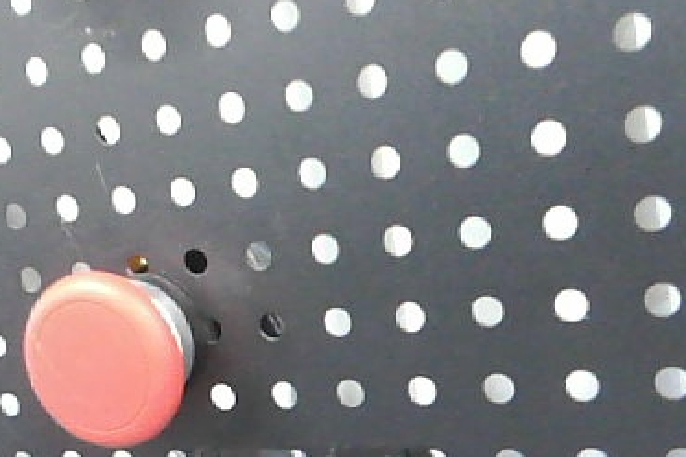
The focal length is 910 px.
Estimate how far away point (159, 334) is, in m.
0.201
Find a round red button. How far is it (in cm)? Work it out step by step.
Position in the image: (106, 358)
Edge pixels: (30, 313), (185, 392)
Span in pixels = sqrt((185 - 30)**2 + (392 - 313)**2) = 174 px
Physical span ~ 4.0 cm
Depth = focal length * physical span / span in pixels = 910 * 4.0 / 174 = 20.9 cm
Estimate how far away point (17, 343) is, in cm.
24.7
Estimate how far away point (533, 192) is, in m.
0.184
